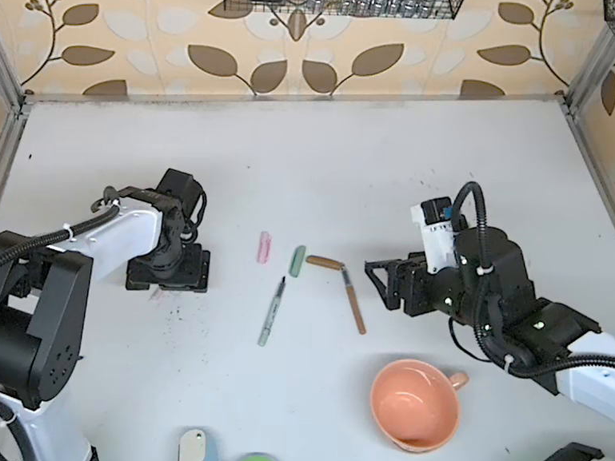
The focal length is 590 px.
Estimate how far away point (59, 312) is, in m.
0.489
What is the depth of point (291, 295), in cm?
94.9
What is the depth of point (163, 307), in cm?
93.8
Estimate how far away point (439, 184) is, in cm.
108.9
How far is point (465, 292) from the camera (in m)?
0.657
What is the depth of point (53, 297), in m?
0.493
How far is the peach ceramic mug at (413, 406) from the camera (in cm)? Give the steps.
Endpoints: (368, 395), (458, 417)
Real span ≈ 12.0 cm
Apparent span = sqrt((458 - 368)^2 + (417 - 395)^2) = 93 px
Depth = focal length * real span / apparent span = 590 * 12.0 / 93 = 76.1 cm
